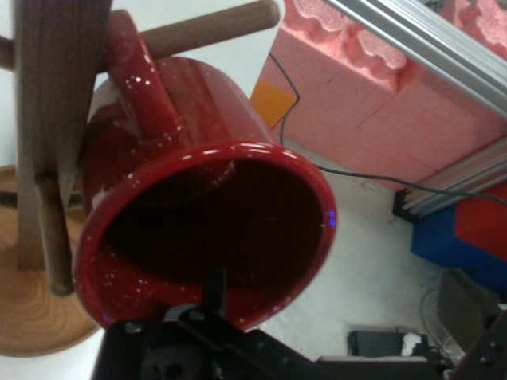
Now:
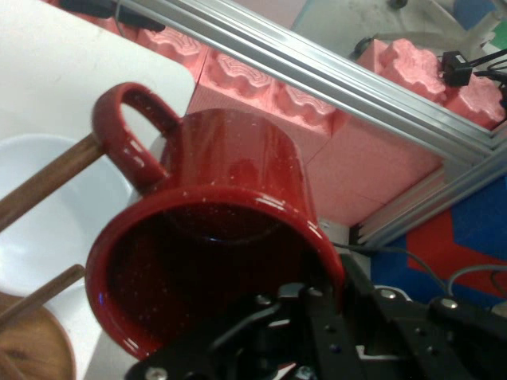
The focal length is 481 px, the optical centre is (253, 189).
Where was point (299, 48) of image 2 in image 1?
out of view
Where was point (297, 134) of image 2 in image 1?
[362, 87]
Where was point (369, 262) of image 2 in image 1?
[412, 229]
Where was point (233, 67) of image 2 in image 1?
[307, 8]
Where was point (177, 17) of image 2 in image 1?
out of view
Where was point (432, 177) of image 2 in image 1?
[495, 146]
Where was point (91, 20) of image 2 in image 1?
out of view
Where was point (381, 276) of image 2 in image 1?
[423, 244]
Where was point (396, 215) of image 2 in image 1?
[449, 183]
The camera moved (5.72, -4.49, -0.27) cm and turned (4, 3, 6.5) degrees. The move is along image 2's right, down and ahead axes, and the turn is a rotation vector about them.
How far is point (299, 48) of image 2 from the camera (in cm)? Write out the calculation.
Match in image 1: out of view, so can't triangulate
Estimated depth: about 82.6 cm
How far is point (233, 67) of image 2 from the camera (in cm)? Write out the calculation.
Match in image 1: (307, 8)
Lens distortion: small
Without the rotation = (307, 8) rotated by (-4, -3, -6.5) degrees = (262, 43)
Shift in x = 262 - 233 = 29 px
Pixels from centre = 262 - 253 = 9 px
Depth = (focal length * move right - pixels from centre * move ahead) / shift = (481 * 5.72 - 9 * (-0.27)) / 29 = (2751.32 - (-2.43)) / 29 = 2753.75 / 29 = 95.0 cm
